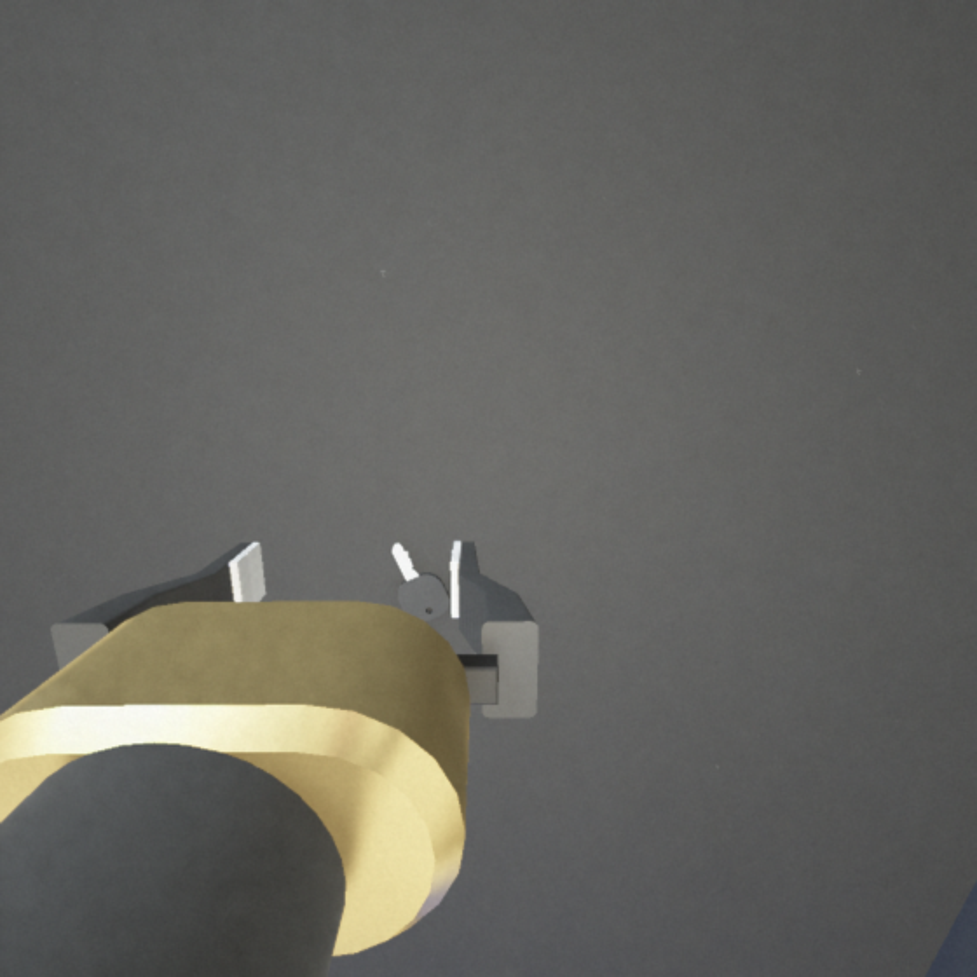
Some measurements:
From the end effector fingertips to the key seen at (419, 588) it is 4.8 inches.
Compared with the jaws, point (95, 262) is off to the left.
Taken left-right from the claw, point (191, 232) is located 3.8 inches left.
In my own camera frame, to point at point (191, 232) I have to go up.
The camera's distance to point (191, 232) comes out to 9.9 inches.
For the fingertips to be even with point (152, 487), the arm must advance 4.4 inches.
For the arm to point straight at point (95, 262), its up/down shift in the gripper's own frame is 4.3 inches up.
